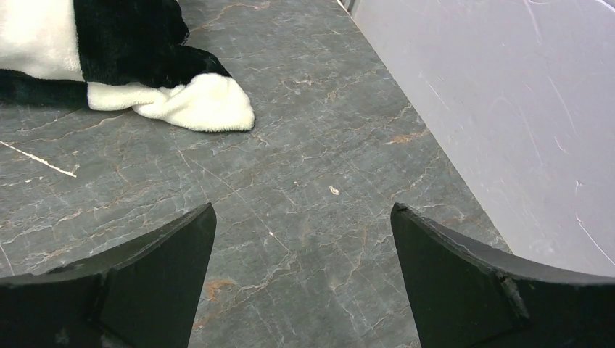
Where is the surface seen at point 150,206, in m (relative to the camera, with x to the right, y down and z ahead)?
(-0.113, 0.023, 0.228)

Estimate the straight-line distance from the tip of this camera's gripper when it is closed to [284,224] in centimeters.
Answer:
9.9

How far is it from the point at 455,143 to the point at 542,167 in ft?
0.336

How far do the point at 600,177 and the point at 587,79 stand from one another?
0.081 metres

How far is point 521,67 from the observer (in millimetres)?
300

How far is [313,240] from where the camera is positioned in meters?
0.243

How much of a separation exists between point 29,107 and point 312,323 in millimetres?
277

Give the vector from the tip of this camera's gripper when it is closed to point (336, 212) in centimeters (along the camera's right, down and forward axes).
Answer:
(2.8, 1.5, 11.4)

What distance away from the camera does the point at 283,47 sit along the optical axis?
396mm

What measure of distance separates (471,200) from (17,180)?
1.242ft

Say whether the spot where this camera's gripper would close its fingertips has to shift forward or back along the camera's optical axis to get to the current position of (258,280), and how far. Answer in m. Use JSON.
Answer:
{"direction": "forward", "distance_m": 0.065}

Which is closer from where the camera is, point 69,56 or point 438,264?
point 438,264

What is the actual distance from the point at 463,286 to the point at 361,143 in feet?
0.813

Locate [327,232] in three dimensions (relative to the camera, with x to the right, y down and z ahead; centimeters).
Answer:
(1.7, 4.6, 25.0)

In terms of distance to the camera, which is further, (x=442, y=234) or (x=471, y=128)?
(x=471, y=128)

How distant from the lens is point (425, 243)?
10.9 centimetres

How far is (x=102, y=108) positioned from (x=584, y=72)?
0.397m

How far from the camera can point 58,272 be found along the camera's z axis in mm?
74

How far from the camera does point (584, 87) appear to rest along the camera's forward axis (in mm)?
255

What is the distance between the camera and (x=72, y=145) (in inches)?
9.53

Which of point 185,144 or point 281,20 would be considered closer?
point 185,144

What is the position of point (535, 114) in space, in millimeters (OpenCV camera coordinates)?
(216, -57, 292)

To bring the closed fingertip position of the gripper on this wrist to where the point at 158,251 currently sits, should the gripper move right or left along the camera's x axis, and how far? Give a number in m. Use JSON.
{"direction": "left", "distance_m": 0.042}

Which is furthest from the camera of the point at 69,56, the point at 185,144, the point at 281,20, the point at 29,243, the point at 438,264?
the point at 281,20

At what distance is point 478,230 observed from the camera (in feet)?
0.949

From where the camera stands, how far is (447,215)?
0.955 ft

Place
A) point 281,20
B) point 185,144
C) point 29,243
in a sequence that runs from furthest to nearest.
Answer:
1. point 281,20
2. point 185,144
3. point 29,243
